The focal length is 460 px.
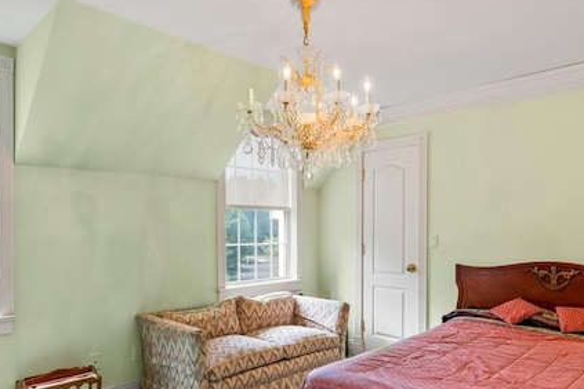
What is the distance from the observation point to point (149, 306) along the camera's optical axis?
12.0 ft

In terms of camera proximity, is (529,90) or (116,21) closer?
(116,21)

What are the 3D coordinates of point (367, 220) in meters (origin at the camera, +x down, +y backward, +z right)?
(0.27, -4.67, 0.78)

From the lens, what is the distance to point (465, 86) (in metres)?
3.92

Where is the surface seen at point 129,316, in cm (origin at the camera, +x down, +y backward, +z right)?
(96, -353, -128)

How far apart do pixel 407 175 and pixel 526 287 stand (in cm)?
143

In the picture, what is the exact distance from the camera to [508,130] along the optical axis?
382 cm

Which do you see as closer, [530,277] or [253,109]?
[253,109]

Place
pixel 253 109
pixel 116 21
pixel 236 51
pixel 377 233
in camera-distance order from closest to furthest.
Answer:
pixel 253 109, pixel 116 21, pixel 236 51, pixel 377 233

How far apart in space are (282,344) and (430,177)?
2036 mm

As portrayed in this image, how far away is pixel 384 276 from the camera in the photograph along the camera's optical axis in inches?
177

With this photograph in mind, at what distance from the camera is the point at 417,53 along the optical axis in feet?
10.5

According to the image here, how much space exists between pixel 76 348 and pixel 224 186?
5.96 feet

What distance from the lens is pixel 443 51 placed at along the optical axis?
317 cm

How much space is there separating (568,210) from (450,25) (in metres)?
1.78

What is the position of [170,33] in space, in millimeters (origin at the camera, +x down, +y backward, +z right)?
(-992, -2890, -755)

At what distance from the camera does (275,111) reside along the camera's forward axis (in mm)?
2396

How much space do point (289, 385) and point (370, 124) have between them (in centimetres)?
219

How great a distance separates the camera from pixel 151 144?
354cm

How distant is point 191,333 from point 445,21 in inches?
99.1

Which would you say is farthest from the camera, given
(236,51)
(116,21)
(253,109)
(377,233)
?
(377,233)

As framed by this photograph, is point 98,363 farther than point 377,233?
No

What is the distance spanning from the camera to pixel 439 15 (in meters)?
2.63
